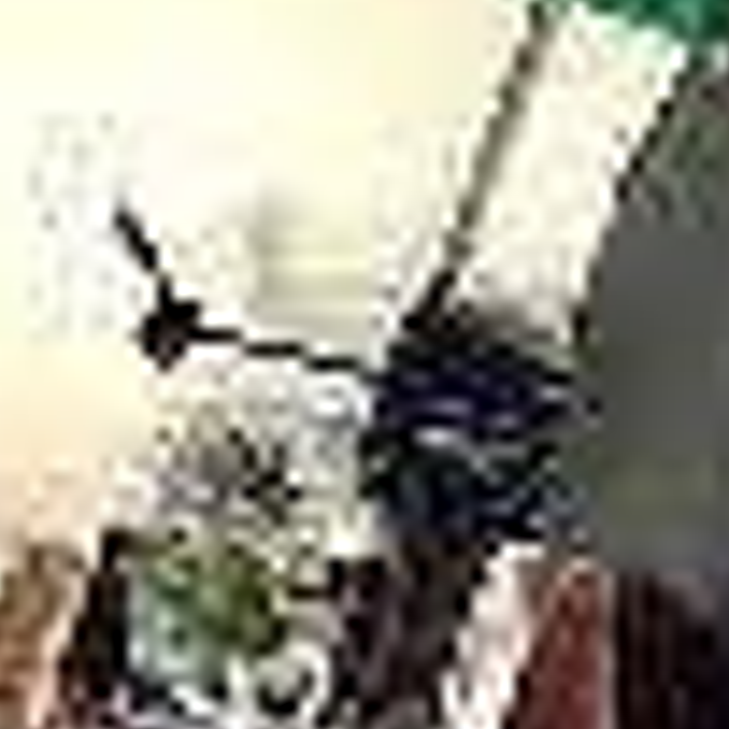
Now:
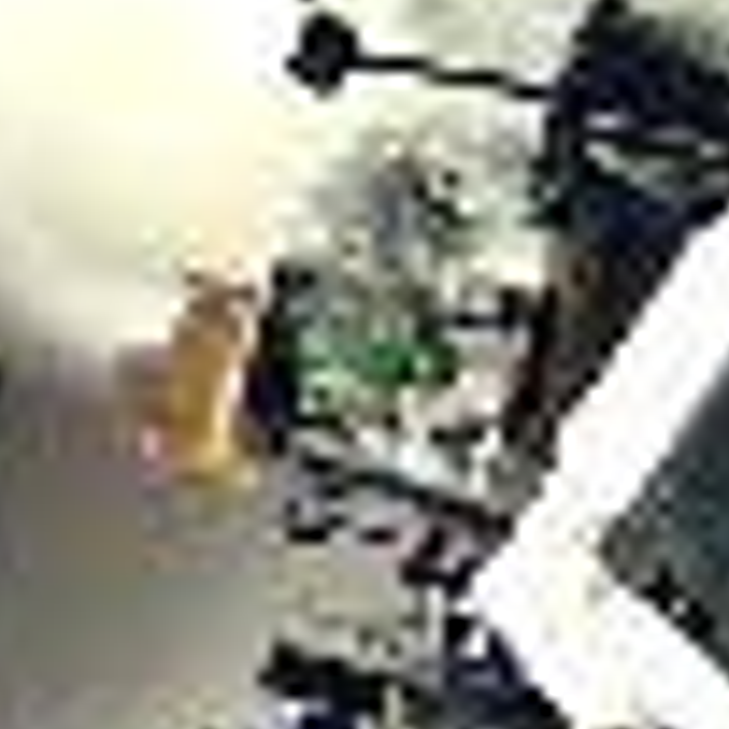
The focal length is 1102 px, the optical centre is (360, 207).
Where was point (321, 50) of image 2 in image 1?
[166, 326]
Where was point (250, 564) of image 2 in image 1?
out of view
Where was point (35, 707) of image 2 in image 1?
out of view
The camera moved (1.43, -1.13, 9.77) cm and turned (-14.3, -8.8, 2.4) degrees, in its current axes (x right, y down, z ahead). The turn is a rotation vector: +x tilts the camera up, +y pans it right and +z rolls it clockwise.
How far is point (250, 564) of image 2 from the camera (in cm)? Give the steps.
Match in image 1: out of view, so can't triangulate
Depth ~ 553.2 cm
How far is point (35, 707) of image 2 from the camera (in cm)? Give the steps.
Match in image 1: out of view, so can't triangulate
Depth ~ 537.7 cm
